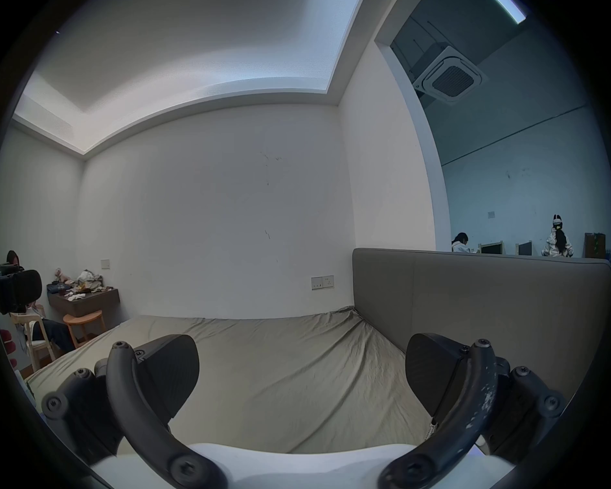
Input: What's the range from the camera to the spot at (x=378, y=158)? (in inches)
Output: 37.8 inches
Input: The spot at (x=424, y=191) further away than the spot at (x=249, y=357)?
Output: No
Input: depth of the spot at (x=157, y=220) relative to the spot at (x=400, y=119), how much more
(in inches)
Output: 20.7 inches
